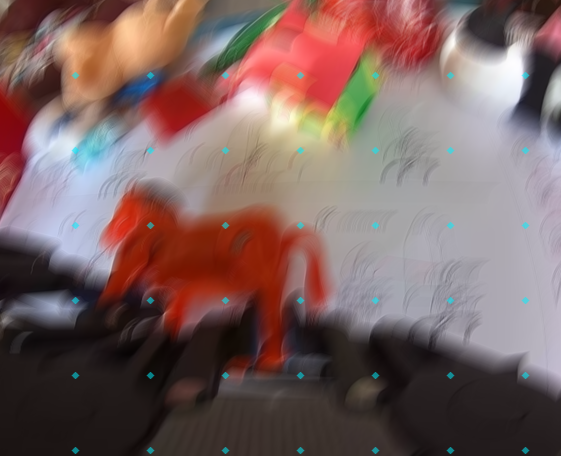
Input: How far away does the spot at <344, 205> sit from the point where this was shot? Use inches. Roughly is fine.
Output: Approximately 8 in
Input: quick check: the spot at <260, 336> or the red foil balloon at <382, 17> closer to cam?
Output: The spot at <260, 336>
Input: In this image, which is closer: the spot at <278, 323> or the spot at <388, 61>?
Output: The spot at <278, 323>
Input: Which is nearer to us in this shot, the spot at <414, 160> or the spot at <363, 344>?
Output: The spot at <363, 344>
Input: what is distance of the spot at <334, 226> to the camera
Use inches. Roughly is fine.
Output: Approximately 8 in
